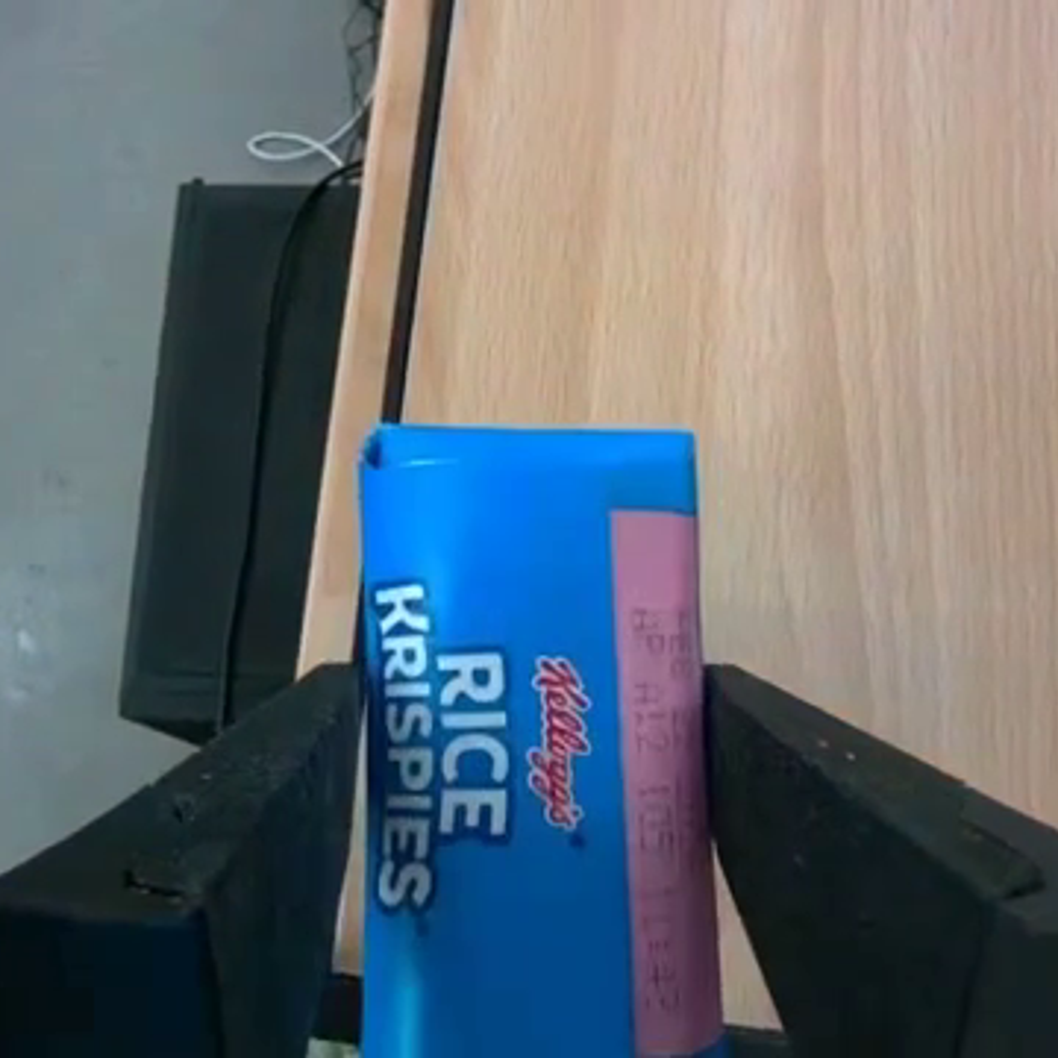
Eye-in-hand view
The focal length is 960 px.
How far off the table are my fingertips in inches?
4.5 inches.
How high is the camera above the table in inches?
8.9 inches.
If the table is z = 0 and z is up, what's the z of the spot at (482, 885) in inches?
5.0 inches.
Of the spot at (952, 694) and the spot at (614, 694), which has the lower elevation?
The spot at (952, 694).
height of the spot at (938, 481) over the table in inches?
0.0 inches.
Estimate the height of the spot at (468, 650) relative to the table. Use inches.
5.0 inches.
